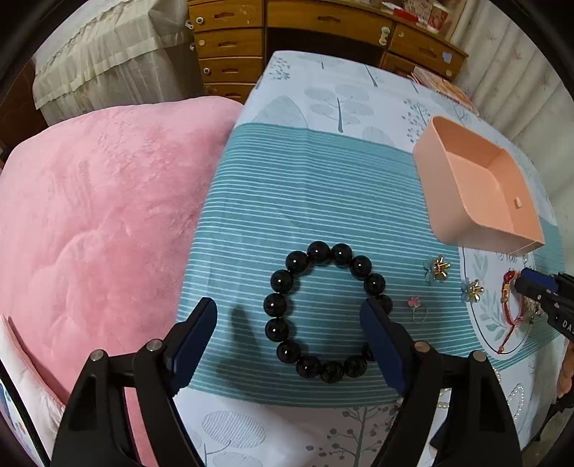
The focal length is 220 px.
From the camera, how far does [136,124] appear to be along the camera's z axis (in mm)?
359

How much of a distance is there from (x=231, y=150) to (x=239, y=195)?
5.1 cm

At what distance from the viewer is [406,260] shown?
0.15 metres

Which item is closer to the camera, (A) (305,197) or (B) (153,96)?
(A) (305,197)

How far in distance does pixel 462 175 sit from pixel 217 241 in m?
0.27

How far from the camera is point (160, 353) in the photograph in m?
0.07

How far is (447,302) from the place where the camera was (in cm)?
14.3

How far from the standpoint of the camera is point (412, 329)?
0.14 metres

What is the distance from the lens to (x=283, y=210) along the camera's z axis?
0.535 ft

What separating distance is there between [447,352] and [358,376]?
3.39 inches

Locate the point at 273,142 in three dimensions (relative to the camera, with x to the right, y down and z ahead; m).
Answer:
(-0.011, -0.091, 0.185)

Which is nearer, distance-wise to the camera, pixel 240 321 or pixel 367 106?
pixel 240 321

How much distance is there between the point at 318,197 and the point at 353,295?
7.8 centimetres

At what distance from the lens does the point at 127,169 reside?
1.045 ft

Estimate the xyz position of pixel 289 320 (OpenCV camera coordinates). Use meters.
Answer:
(0.002, 0.050, 0.138)

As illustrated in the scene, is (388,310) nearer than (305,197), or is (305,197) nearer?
(388,310)

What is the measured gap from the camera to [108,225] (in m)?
0.29
